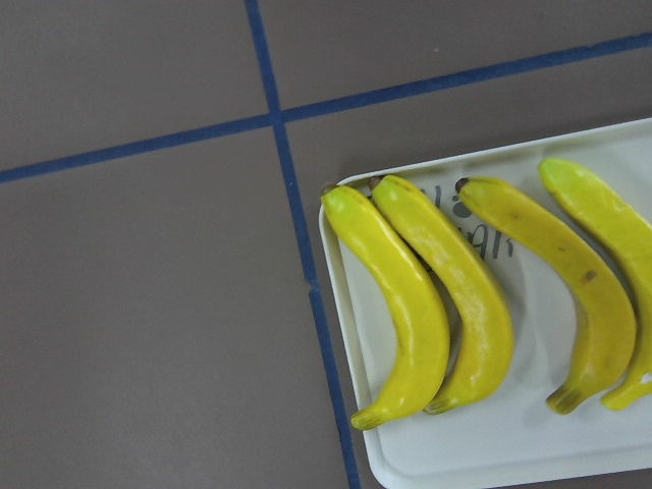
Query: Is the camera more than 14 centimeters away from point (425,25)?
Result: Yes
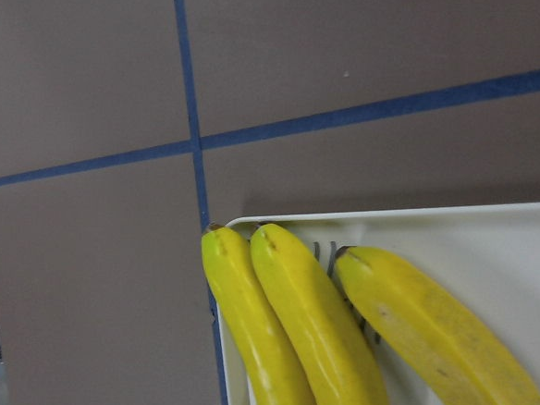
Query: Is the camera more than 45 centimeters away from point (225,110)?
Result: No
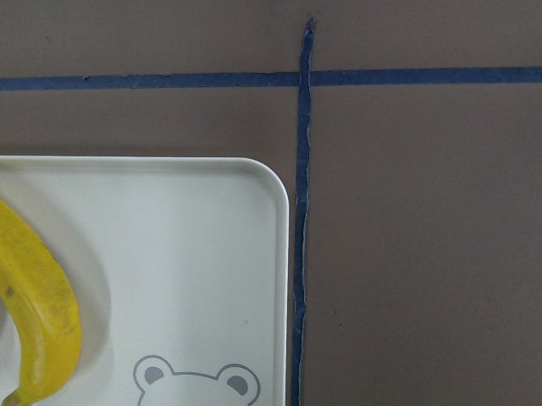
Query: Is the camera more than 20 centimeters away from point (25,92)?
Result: Yes
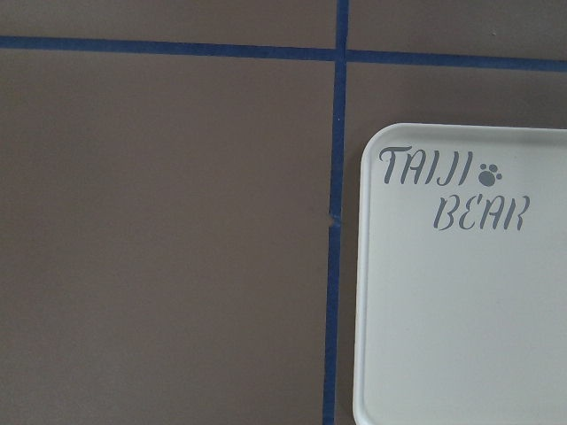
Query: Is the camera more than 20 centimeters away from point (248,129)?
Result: Yes
